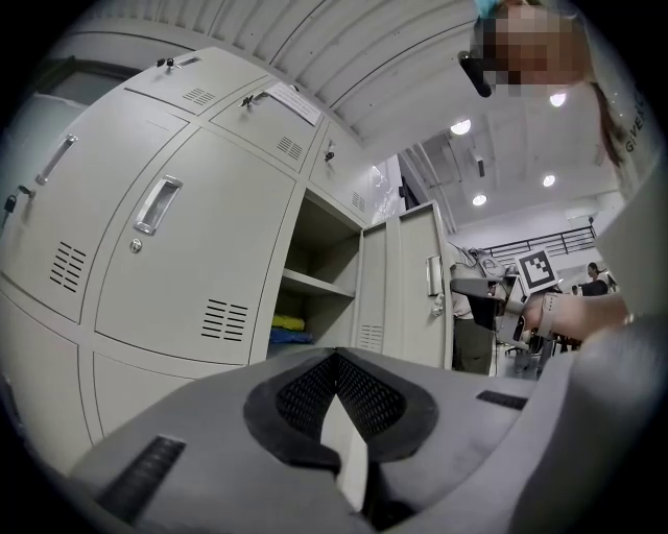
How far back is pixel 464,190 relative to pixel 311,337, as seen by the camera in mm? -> It's 3239 millimeters deeper.
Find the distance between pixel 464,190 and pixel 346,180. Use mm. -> About 5694 millimeters apart.
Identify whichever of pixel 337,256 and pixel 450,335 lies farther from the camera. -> Pixel 337,256 is more distant.
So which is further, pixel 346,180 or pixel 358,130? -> Looks like pixel 358,130.
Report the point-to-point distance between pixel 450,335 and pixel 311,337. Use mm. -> Roughly 497 millimeters in a straight line.
